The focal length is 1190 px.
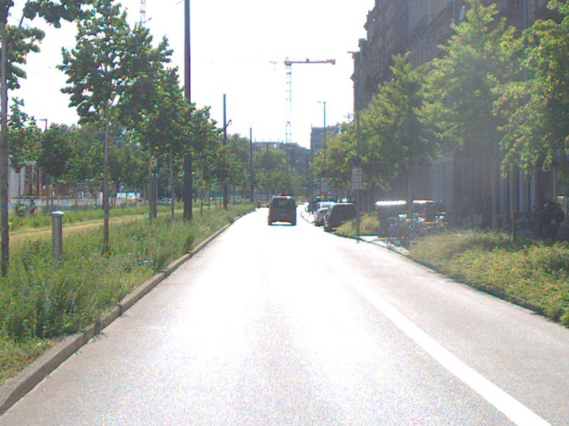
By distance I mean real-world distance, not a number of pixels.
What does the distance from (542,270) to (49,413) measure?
13.6m

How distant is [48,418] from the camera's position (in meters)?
8.53

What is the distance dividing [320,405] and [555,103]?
53.7ft

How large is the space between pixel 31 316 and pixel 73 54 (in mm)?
13672

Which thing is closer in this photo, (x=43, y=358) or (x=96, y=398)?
(x=96, y=398)

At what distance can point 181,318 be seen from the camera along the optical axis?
52.2ft

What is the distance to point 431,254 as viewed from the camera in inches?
1232

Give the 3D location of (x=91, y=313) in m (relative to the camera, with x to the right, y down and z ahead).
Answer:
(-2.19, 1.09, 13.57)

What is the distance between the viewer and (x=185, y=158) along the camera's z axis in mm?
54780

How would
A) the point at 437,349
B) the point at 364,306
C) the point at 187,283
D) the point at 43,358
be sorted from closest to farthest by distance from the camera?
the point at 43,358 < the point at 437,349 < the point at 364,306 < the point at 187,283

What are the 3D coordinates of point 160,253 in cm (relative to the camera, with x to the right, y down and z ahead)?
(-252, 77, 2415)

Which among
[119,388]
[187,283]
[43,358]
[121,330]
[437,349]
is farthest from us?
[187,283]

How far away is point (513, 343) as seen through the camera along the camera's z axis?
1399 centimetres

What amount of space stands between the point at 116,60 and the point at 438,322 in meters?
11.3

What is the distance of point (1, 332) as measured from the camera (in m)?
11.7

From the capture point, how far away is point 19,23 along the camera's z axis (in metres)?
15.0

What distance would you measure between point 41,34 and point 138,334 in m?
3.97

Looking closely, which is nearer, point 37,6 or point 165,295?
point 37,6

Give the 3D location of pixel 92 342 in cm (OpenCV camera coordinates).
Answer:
(-210, 135, 1307)

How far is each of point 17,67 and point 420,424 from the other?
8504 mm

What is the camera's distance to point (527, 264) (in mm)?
22534

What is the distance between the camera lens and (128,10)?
25017mm

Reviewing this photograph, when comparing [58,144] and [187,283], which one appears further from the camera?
[58,144]
